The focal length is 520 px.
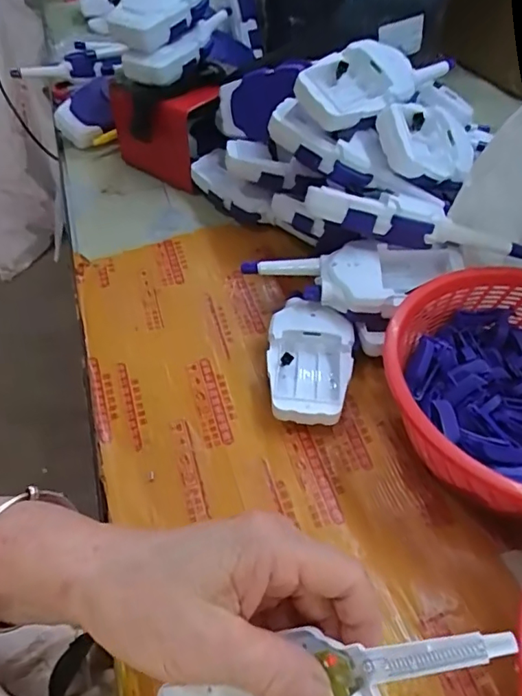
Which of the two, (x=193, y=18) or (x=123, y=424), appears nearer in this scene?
(x=123, y=424)

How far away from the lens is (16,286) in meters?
1.532

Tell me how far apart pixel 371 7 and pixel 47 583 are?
633 millimetres

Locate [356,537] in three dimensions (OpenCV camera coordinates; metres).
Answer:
(0.059, 0.118, 0.322)

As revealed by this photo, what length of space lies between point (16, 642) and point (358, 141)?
413mm

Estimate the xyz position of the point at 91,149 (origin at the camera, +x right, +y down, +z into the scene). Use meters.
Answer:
(-0.201, -0.236, 0.617)

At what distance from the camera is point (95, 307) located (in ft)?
1.497

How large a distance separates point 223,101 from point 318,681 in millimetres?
491

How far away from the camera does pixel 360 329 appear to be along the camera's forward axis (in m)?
0.404

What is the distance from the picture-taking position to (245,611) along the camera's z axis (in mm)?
209

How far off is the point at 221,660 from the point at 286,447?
0.186 metres

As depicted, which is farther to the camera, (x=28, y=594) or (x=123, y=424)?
(x=123, y=424)

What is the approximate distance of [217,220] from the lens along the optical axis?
544mm

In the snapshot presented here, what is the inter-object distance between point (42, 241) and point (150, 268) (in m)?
1.114

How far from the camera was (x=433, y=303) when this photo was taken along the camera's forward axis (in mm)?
369

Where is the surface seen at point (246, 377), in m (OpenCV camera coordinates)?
(-0.011, 0.023, 0.412)

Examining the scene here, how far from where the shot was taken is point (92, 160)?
62.7cm

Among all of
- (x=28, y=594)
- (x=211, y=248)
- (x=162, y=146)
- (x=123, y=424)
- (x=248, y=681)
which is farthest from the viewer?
(x=162, y=146)

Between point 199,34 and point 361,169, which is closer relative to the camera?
point 361,169

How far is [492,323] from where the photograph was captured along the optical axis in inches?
15.48

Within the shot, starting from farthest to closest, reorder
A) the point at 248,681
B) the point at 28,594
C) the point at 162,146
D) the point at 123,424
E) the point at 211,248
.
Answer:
1. the point at 162,146
2. the point at 211,248
3. the point at 123,424
4. the point at 28,594
5. the point at 248,681

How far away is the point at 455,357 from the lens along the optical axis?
366mm

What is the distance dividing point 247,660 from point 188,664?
0.022m
